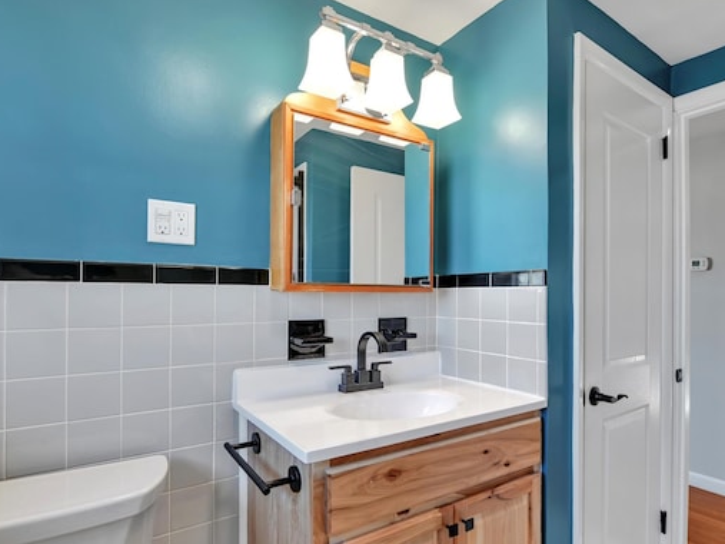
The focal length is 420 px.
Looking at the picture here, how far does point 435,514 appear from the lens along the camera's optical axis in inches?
41.0

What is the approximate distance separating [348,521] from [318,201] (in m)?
0.97

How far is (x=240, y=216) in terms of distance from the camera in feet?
4.46

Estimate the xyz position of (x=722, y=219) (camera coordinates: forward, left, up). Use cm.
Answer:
(255, -220, 31)

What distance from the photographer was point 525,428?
1.27 meters

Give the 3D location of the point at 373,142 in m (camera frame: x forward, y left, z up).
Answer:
(1.58, -0.04, 0.48)

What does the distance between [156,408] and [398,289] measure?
0.89 metres

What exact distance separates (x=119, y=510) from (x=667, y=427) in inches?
80.4

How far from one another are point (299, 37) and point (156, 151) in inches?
25.6

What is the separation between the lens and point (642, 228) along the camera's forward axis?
1.70 meters

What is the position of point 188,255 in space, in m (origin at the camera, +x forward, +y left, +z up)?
(1.27, 0.52, 0.05)

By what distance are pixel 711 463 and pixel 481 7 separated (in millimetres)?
2889

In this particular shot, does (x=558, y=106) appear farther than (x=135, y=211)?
Yes

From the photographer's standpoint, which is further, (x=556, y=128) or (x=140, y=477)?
(x=556, y=128)

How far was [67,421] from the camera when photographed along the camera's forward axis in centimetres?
108

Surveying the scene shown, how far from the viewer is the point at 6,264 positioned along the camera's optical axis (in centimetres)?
104

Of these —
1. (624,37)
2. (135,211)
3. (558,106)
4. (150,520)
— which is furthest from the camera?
(624,37)

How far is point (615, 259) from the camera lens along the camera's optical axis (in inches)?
61.9

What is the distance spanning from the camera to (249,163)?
1.38m

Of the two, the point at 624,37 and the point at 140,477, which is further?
the point at 624,37

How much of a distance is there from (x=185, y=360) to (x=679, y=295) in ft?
6.61

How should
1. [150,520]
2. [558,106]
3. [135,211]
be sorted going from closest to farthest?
[150,520] < [135,211] < [558,106]

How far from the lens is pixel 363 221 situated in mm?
1587
